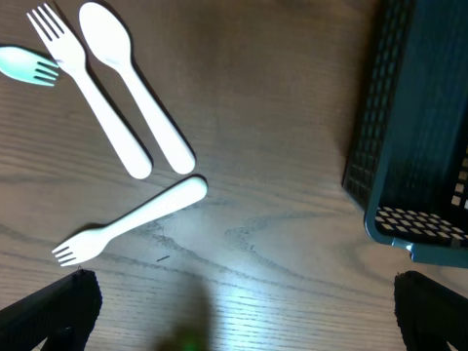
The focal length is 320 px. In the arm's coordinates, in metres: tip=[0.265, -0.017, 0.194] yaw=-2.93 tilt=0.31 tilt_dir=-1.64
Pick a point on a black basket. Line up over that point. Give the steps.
Black basket: at (450, 155)
Going straight down, the gripper lands at: (221, 177)
Gap right in the picture ~ 0.222 m
Gap up in the picture ~ 0.023 m
Picture right, in the arm's axes = (cos(yaw), sin(yaw)) = (cos(-2.93), sin(-2.93)) = (-0.978, -0.210)
Picture up, in the arm's axes = (-sin(yaw), cos(yaw)) = (0.210, -0.978)
Move = gap right * picture right + gap up * picture up = 0.222 * (-0.978, -0.210) + 0.023 * (0.210, -0.978) = (-0.212, -0.069) m
Target = tip + move = (0.265, -0.017) + (-0.212, -0.069) = (0.053, -0.086) m
Distance to move = sqrt((-0.212)**2 + (-0.069)**2) = 0.223 m
Already lined up (within 0.02 m)? 0.223 >= 0.02, so no
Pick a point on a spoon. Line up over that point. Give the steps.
Spoon: at (104, 30)
Going straight down, the gripper lands at: (221, 177)
Gap right in the picture ~ -0.099 m
Gap up in the picture ~ 0.127 m
Picture right, in the arm's axes = (cos(yaw), sin(yaw)) = (cos(-2.93), sin(-2.93)) = (-0.978, -0.210)
Picture up, in the arm's axes = (-sin(yaw), cos(yaw)) = (0.210, -0.978)
Move = gap right * picture right + gap up * picture up = -0.099 * (-0.978, -0.210) + 0.127 * (0.210, -0.978) = (0.123, -0.103) m
Target = tip + move = (0.265, -0.017) + (0.123, -0.103) = (0.388, -0.120) m
Distance to move = sqrt(0.123**2 + (-0.103)**2) = 0.160 m
Already lined up (within 0.02 m)? 0.160 >= 0.02, so no
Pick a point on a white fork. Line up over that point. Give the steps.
White fork: at (58, 38)
Going straight down, the gripper lands at: (221, 177)
Gap right in the picture ~ -0.138 m
Gap up in the picture ~ 0.120 m
Picture right, in the arm's axes = (cos(yaw), sin(yaw)) = (cos(-2.93), sin(-2.93)) = (-0.978, -0.210)
Picture up, in the arm's axes = (-sin(yaw), cos(yaw)) = (0.210, -0.978)
Move = gap right * picture right + gap up * picture up = -0.138 * (-0.978, -0.210) + 0.120 * (0.210, -0.978) = (0.160, -0.088) m
Target = tip + move = (0.265, -0.017) + (0.160, -0.088) = (0.425, -0.105) m
Distance to move = sqrt(0.160**2 + (-0.088)**2) = 0.183 m
Already lined up (within 0.02 m)? 0.183 >= 0.02, so no
